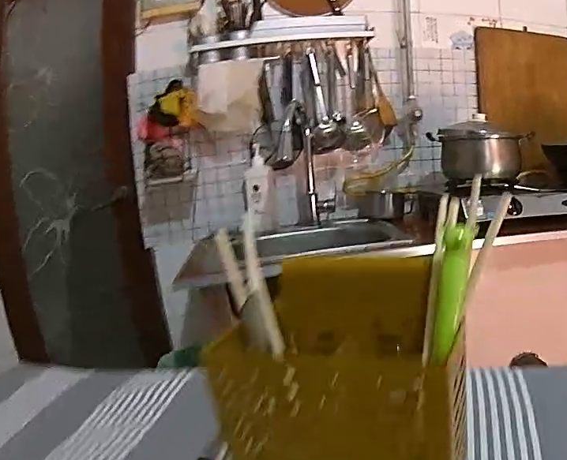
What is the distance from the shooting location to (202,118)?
4.845ft

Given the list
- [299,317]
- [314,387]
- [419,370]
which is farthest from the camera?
[299,317]

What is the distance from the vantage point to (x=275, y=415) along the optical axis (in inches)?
10.61

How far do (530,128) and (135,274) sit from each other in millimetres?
1536

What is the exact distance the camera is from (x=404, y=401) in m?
0.231

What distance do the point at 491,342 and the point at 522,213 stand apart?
375mm

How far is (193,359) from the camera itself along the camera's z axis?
1596 millimetres

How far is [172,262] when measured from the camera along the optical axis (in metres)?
1.673

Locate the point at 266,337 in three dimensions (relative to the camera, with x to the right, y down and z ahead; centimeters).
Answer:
(-1.3, 7.3, 33.0)

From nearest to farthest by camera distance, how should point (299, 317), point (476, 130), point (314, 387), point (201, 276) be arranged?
1. point (314, 387)
2. point (299, 317)
3. point (201, 276)
4. point (476, 130)

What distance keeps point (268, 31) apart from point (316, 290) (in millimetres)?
1388

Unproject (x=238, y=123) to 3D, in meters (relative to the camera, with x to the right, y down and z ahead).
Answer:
(-0.151, -0.336, 1.519)

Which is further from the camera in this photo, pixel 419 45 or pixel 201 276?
pixel 419 45

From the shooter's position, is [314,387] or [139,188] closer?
[314,387]

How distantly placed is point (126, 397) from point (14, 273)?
142.2 centimetres

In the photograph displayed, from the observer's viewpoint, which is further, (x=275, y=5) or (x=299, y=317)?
(x=275, y=5)

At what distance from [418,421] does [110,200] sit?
158.4cm

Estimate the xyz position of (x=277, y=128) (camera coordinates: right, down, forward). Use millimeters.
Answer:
(-30, -333, 1582)

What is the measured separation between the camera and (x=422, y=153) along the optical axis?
5.369ft

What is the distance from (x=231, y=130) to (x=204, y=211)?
301mm

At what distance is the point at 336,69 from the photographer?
1572 millimetres

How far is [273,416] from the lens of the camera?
0.270m

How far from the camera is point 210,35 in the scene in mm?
1519
